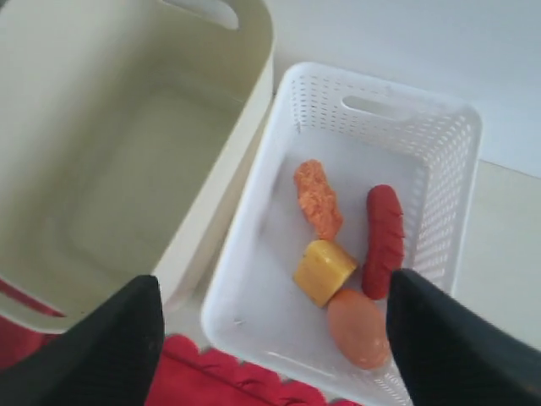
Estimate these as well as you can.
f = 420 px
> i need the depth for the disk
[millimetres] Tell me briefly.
I don't see the disk anywhere in the frame.
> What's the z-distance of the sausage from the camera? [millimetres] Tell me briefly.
The distance between the lens and the sausage is 337 mm.
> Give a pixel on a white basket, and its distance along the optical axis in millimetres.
(x=272, y=283), 348 mm
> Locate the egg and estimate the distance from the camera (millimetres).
(x=359, y=328), 306 mm
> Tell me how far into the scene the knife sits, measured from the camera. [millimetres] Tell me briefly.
No knife in view, so I can't say.
